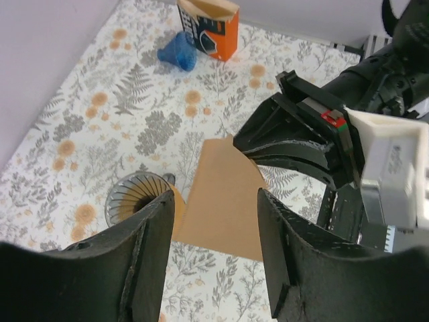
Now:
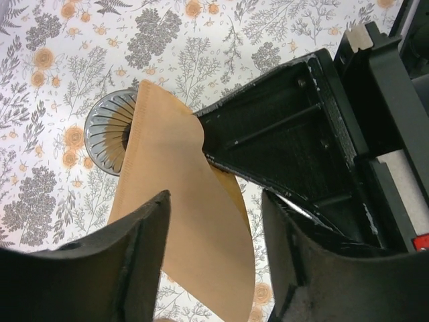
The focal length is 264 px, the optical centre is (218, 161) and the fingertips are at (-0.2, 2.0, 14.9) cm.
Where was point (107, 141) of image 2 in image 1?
[120, 214]
